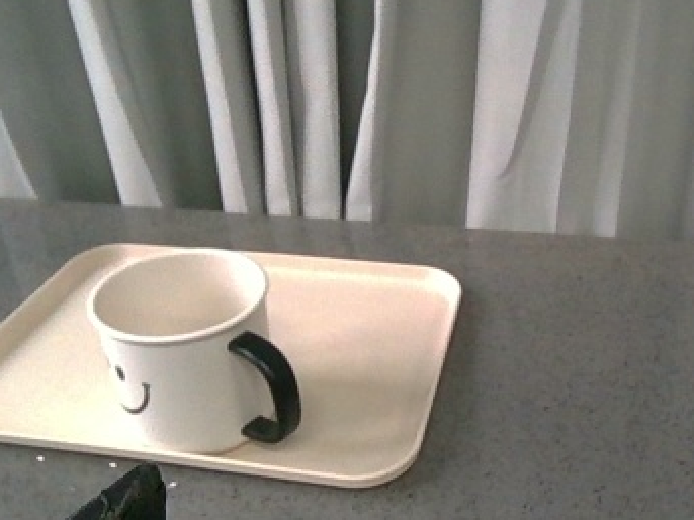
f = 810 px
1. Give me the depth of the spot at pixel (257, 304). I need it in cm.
The spot at pixel (257, 304) sits about 43.5 cm away.
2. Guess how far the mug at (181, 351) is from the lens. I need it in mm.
Its depth is about 411 mm.
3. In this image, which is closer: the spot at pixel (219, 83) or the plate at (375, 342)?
That would be the plate at (375, 342).
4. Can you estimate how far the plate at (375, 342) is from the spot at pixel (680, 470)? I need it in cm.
Looks like 21.4 cm.
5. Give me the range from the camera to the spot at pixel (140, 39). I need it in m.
It's roughly 0.707 m from the lens.
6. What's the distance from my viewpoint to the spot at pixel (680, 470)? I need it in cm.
Estimated at 41.8 cm.
